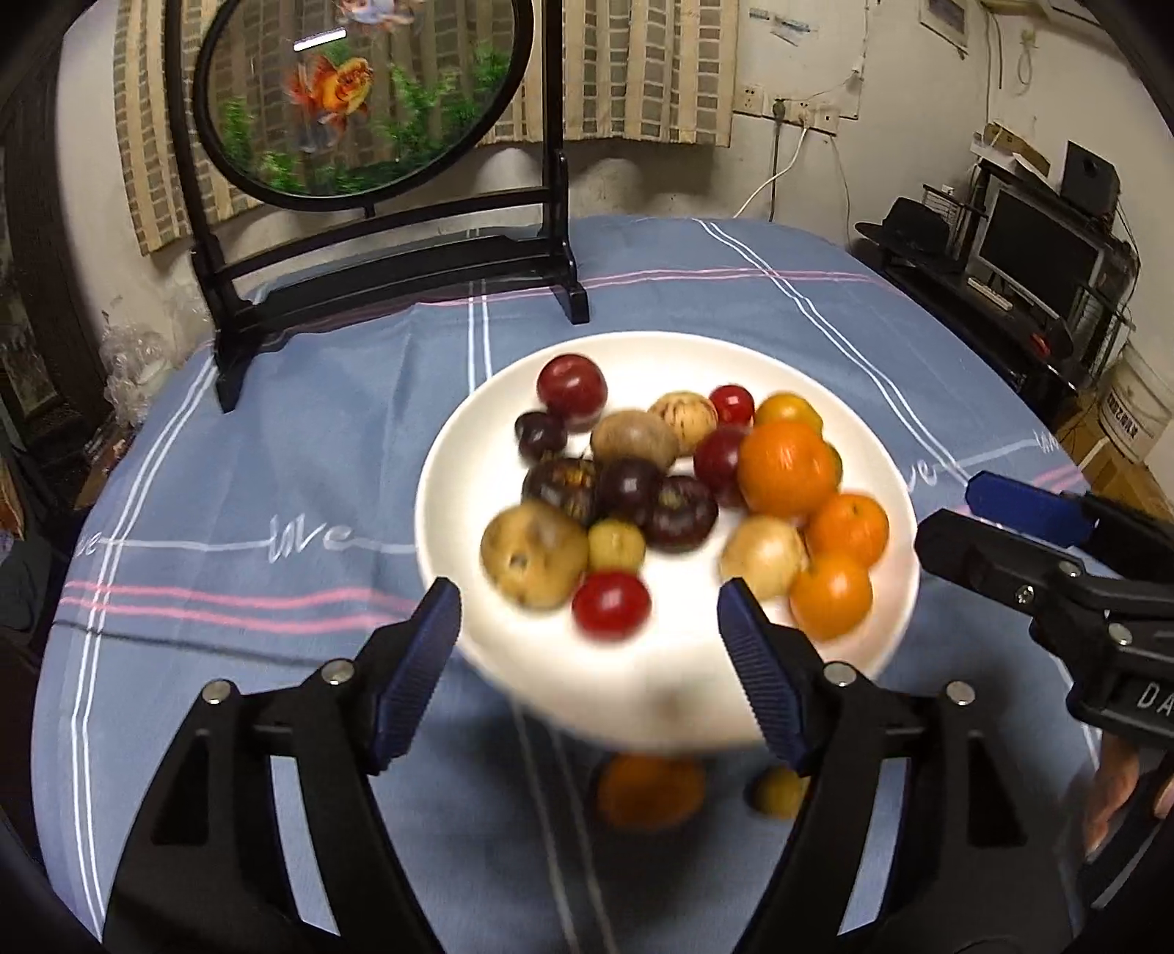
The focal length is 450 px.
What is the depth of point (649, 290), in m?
0.403
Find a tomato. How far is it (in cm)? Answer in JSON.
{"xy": [613, 604], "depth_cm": 16.8}
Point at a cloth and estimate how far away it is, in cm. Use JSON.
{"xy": [213, 564], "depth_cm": 19.8}
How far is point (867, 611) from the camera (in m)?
0.159
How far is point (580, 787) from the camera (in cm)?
14.1
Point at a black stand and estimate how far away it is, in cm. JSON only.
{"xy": [544, 260], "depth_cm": 39.8}
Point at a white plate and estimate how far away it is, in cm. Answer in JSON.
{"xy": [666, 690], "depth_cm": 16.6}
